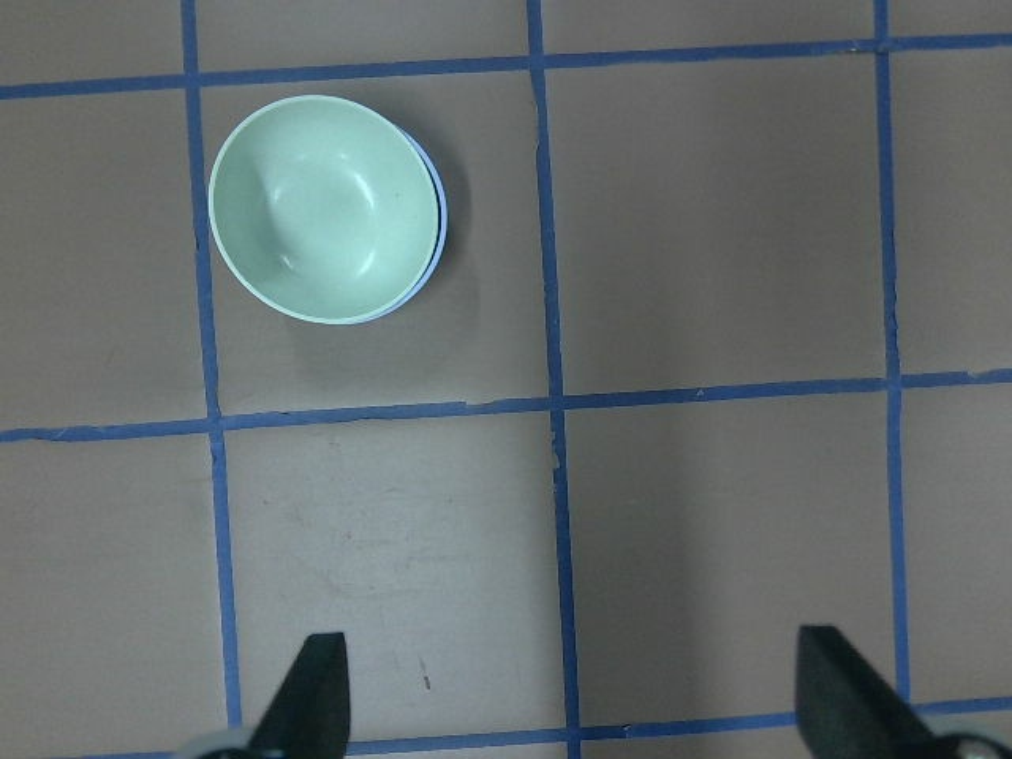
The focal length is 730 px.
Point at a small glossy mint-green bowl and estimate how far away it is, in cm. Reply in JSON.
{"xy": [324, 209], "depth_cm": 49.9}
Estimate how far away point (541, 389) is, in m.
0.522
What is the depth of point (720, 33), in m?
0.516
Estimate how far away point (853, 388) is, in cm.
52.5
